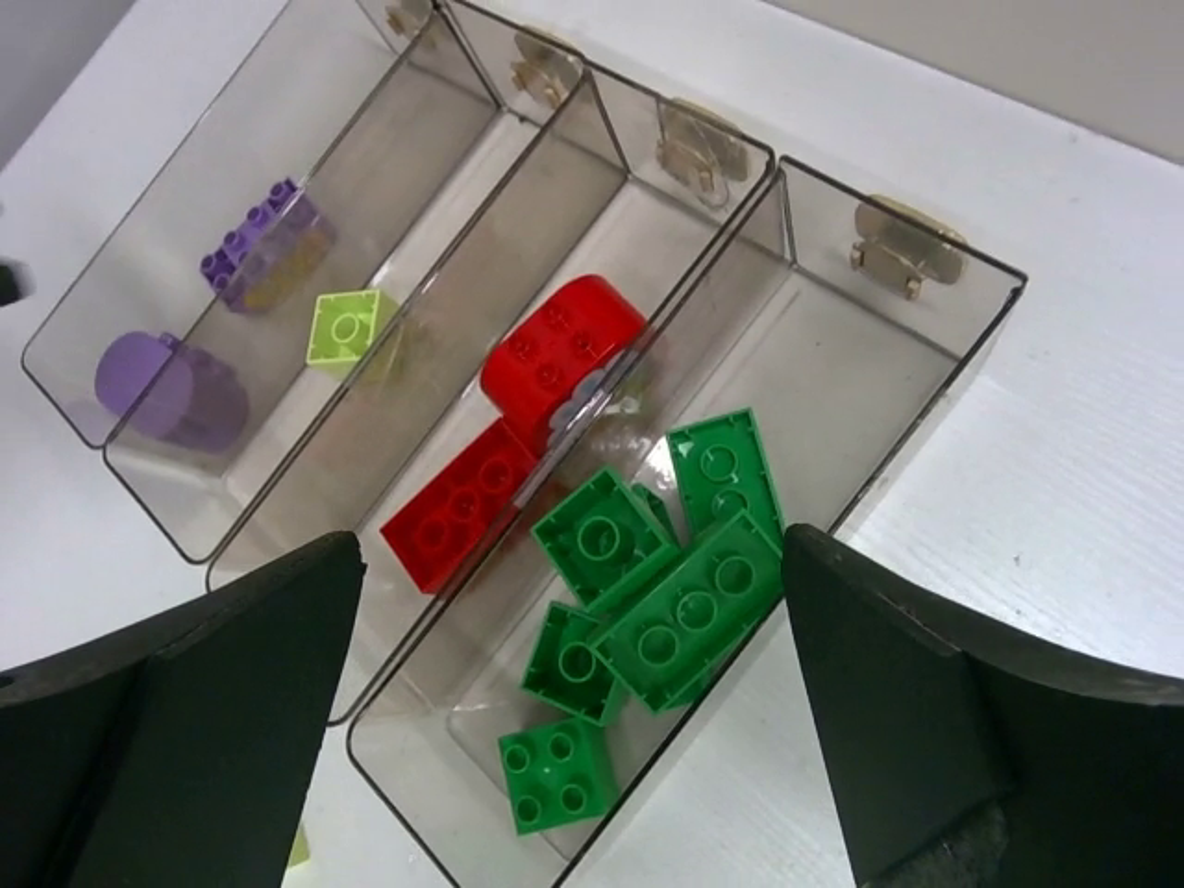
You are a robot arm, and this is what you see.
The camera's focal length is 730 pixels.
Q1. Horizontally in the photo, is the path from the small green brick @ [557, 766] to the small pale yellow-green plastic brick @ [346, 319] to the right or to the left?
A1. left

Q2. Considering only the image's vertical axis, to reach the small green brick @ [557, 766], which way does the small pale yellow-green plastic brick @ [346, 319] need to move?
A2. down

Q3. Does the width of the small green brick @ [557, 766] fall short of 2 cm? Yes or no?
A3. no

